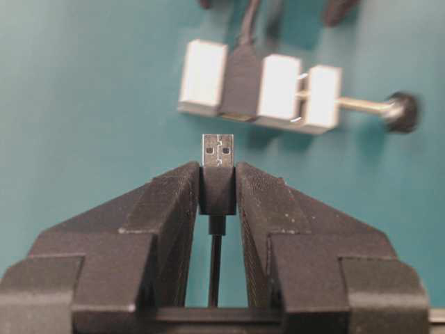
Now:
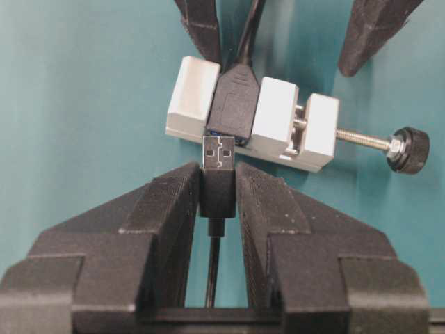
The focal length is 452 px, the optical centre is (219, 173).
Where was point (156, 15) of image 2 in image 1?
out of view
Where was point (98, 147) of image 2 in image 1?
[114, 87]
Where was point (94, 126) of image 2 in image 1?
[112, 67]
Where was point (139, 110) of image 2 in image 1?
[156, 57]
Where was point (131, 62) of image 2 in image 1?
[151, 12]
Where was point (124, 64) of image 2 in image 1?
[145, 13]
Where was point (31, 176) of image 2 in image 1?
[47, 107]
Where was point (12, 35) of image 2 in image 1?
out of view
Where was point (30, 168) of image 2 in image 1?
[47, 100]
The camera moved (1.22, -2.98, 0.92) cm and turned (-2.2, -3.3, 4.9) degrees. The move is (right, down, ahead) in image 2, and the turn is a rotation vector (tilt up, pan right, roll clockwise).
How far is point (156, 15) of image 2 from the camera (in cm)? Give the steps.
Same point in image 1: out of view, so can't triangulate
Depth by eye ≈ 19.0 cm
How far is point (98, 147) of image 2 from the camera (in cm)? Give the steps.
Same point in image 1: (114, 87)
Lens distortion: small
With the camera's turn undone = (114, 87) rotated by (2.2, 3.3, -4.9) degrees = (133, 78)
Disparity in y = 78 - 147 = -69 px
Pixels from centre = 78 - 173 = -95 px
Depth = (focal length * move down - pixels from centre * move ahead) / disparity = (452 * (-2.98) - (-95) * 0.92) / (-69) = (-1346.96 - (-87.4)) / (-69) = -1259.56 / (-69) = 18.3 cm
